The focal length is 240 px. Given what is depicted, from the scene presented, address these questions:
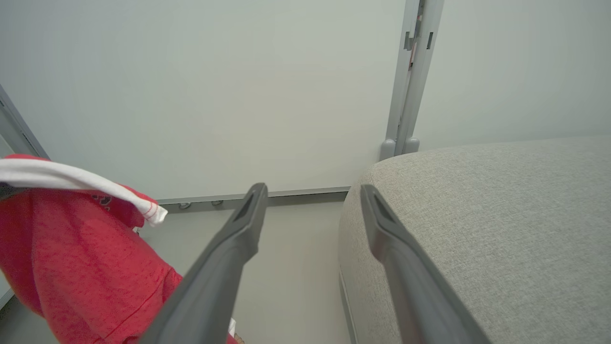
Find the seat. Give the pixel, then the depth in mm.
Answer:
[482, 224], 243 mm

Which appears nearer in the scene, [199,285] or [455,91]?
[199,285]

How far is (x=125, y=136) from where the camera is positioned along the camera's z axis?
0.611 metres

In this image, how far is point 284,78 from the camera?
55.6 centimetres

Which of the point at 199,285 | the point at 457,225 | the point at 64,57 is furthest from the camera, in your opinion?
the point at 64,57

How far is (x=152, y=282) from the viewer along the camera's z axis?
0.213 metres

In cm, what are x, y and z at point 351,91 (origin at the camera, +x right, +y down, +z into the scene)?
(11.6, -20.1, 58.2)

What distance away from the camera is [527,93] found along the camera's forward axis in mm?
603

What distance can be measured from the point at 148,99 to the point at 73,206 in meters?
0.473

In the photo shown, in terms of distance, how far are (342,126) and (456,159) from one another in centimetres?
32.8

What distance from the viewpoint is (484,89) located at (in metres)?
0.593

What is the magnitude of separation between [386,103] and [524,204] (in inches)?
16.21

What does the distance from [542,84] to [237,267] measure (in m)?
0.870

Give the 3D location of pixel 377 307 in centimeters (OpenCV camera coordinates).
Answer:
(8.2, 15.4, 26.3)

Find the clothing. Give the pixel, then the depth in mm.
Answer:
(72, 267), 178 mm

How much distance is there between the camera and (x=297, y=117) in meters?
0.612

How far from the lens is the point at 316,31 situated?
0.506 m

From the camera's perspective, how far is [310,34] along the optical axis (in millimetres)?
509

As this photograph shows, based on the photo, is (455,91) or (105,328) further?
(455,91)
